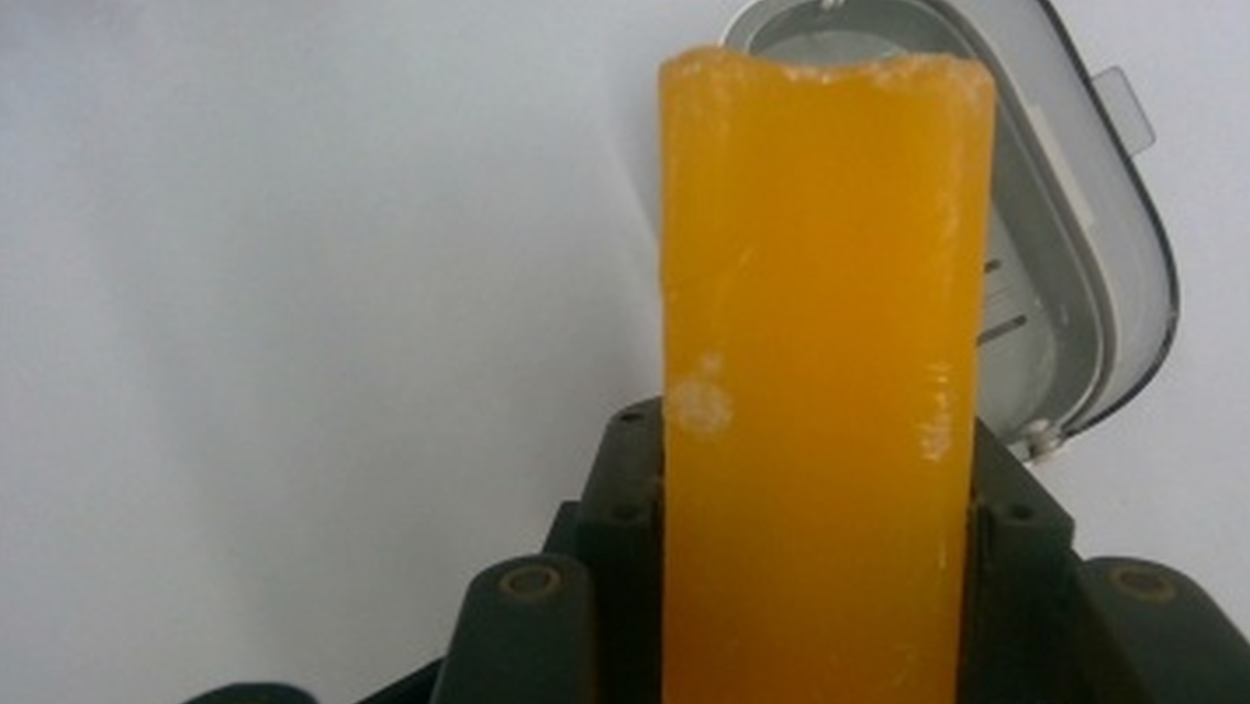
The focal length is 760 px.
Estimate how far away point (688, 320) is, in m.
0.07
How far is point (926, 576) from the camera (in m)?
0.07
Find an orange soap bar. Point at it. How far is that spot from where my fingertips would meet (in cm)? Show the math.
Where the fingertips would meet: pixel (783, 460), depth ~ 11.2 cm
Orange soap bar: pixel (824, 162), depth ~ 6.8 cm
Forward = object depth - fingertip depth = 6.8 - 11.2 = -4.4 cm
Right of the fingertips ~ 0.0 cm
Down from the fingertips ~ -2.9 cm
Straight-line distance = sqrt(forward**2 + right**2 + down**2) = sqrt((-4.4)**2 + 0.0**2 + (-2.9)**2) = 5.3 cm
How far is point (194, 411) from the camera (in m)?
0.20
